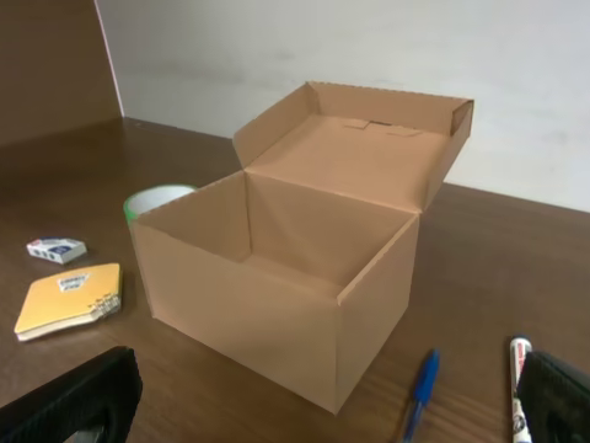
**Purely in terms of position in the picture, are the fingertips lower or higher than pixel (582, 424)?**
Higher.

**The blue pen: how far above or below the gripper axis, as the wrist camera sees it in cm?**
16 cm down.

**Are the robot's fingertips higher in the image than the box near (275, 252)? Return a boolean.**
False.

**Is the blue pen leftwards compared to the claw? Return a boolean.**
False

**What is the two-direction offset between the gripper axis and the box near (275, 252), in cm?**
6 cm left, 14 cm down.

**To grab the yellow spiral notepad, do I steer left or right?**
Left.

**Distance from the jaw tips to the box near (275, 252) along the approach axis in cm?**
31 cm.

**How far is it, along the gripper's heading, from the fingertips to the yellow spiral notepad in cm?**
23 cm.

